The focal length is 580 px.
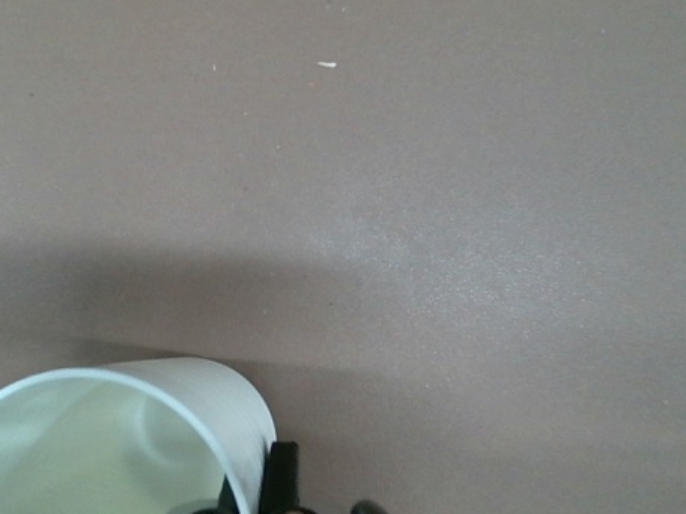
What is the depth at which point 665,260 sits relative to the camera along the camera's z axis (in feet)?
0.671

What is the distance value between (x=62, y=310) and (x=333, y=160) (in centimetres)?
10.5

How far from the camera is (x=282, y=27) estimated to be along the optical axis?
19.9 cm

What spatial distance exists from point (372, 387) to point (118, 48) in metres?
0.144

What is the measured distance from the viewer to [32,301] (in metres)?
0.188

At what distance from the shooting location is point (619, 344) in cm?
20.2

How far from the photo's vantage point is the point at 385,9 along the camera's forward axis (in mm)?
201

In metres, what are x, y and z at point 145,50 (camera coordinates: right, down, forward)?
(-0.068, -0.071, 0.195)

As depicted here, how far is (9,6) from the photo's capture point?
0.192 m

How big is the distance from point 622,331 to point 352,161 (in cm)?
10.7

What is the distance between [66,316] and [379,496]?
121 millimetres

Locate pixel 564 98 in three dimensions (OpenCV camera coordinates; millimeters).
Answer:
(75, -54, 204)

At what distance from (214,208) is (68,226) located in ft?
0.165

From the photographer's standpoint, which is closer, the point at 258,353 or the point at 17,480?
the point at 17,480

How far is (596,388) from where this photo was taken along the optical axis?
0.659 ft

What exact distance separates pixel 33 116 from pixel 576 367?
20.3cm

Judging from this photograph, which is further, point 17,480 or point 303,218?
point 303,218

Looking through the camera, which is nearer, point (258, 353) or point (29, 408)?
point (29, 408)

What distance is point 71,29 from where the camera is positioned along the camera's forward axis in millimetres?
193

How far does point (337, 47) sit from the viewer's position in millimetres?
200

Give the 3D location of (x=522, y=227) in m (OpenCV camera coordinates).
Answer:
(0.060, -0.010, 0.201)
